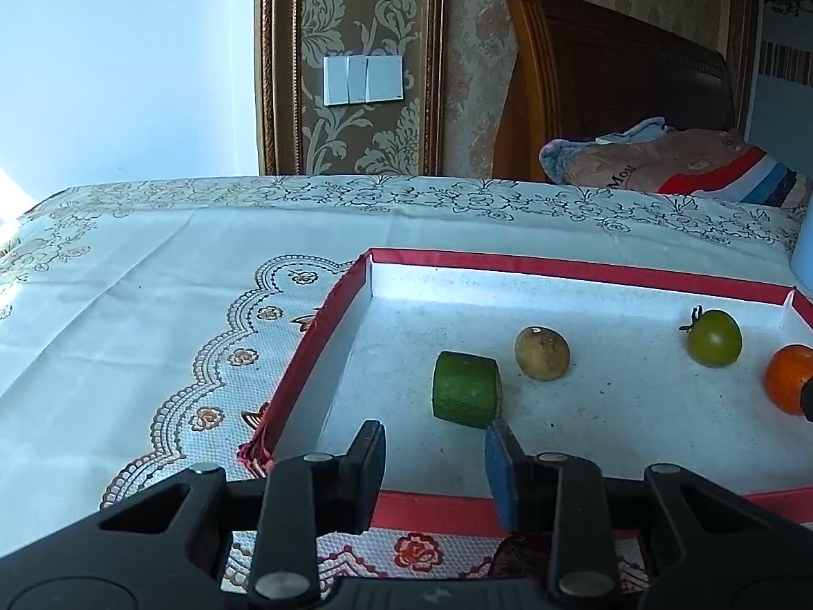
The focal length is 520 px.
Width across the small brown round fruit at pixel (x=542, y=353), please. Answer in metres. 0.030 metres
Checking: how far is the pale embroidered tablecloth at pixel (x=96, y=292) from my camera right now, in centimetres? 33.4 centimetres
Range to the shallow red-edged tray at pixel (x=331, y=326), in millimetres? 268 millimetres
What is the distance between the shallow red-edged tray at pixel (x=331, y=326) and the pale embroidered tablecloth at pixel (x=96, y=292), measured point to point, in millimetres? 216 millimetres
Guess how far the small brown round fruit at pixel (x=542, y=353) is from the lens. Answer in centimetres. 26.3 centimetres
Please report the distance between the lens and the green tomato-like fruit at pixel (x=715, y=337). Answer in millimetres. 271 millimetres
